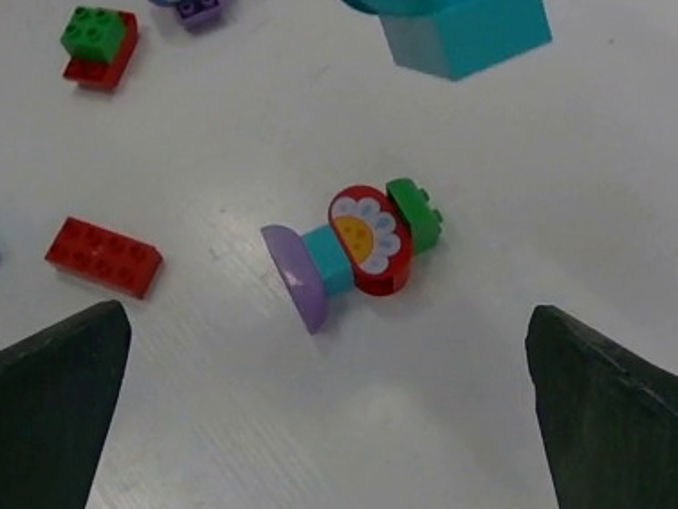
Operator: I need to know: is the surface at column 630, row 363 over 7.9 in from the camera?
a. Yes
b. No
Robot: b. No
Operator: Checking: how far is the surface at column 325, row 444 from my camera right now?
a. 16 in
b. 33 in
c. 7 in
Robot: a. 16 in
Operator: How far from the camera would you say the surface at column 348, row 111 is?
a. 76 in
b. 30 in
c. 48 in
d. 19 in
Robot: d. 19 in
